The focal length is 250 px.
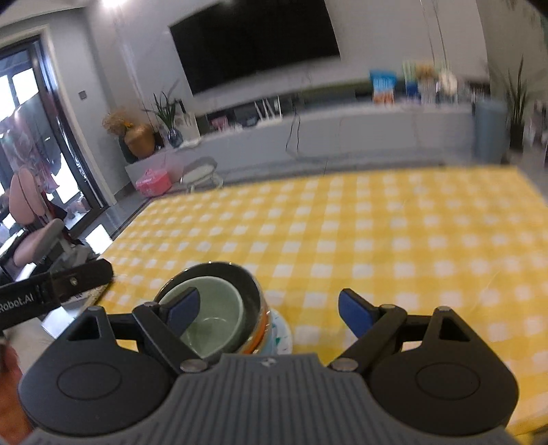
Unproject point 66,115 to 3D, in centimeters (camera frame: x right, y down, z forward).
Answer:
(-202.2, -115.7, 176.8)

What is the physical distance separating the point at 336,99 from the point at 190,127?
1.239 metres

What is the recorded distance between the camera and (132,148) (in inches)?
84.71

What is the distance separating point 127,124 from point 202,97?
898 millimetres

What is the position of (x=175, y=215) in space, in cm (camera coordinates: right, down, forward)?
(-26.1, -4.3, 68.9)

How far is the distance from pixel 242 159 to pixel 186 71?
2.946ft

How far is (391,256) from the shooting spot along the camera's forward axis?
1.188ft

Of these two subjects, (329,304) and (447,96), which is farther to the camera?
(447,96)

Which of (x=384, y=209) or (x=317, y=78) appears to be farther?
(x=317, y=78)

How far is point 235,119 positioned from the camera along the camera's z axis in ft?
6.569

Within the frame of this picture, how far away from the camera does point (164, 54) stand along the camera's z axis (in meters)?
1.697

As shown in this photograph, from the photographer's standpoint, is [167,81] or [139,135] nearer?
[167,81]

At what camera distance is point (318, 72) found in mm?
1563

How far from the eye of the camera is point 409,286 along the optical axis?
309mm

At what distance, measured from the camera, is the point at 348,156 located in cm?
165.4

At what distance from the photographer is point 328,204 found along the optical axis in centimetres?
52.0

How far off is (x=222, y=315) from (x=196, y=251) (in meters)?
0.279

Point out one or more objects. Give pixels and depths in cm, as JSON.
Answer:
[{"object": "pale green bowl", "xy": [212, 318], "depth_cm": 26.8}, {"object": "yellow checked table", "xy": [377, 233], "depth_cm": 41.3}, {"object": "orange bowl", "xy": [262, 329], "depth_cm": 21.5}, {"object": "white patterned plate", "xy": [283, 334], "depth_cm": 29.3}, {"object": "steel bowl", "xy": [248, 276], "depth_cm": 24.9}]
